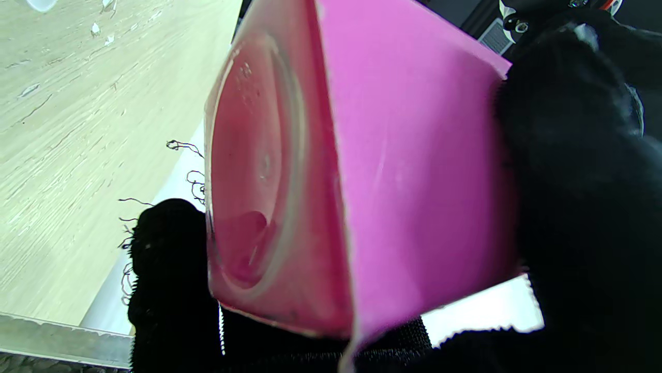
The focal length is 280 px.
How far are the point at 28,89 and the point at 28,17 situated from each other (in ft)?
0.137

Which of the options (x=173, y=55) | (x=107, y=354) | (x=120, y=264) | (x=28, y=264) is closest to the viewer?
(x=107, y=354)

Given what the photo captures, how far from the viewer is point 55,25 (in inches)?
6.62

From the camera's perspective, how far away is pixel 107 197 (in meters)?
0.342

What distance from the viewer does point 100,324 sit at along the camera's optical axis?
43.7cm

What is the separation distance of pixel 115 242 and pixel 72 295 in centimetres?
10.3

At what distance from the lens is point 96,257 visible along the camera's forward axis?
373mm

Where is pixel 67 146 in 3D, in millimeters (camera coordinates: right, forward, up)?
(-209, 226, 32)

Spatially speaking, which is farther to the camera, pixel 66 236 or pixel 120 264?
pixel 120 264

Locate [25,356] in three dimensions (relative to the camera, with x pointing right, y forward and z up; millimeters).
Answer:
(-149, 136, -84)

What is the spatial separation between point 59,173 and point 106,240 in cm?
20.2

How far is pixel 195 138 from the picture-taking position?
28.95 inches

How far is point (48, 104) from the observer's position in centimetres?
18.8

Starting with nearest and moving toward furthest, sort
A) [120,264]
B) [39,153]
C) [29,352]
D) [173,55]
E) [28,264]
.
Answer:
1. [29,352]
2. [39,153]
3. [28,264]
4. [173,55]
5. [120,264]

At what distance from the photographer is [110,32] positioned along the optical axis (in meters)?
0.228

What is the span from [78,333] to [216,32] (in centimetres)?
56.7

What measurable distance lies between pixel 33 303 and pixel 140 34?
27.3 centimetres

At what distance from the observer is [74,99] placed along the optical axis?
0.214 m

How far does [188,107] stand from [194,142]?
17.6cm

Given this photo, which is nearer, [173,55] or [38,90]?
[38,90]

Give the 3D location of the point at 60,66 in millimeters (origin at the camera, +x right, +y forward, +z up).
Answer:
(-178, 186, 80)

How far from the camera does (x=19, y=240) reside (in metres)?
0.208

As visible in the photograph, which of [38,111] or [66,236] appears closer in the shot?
[38,111]
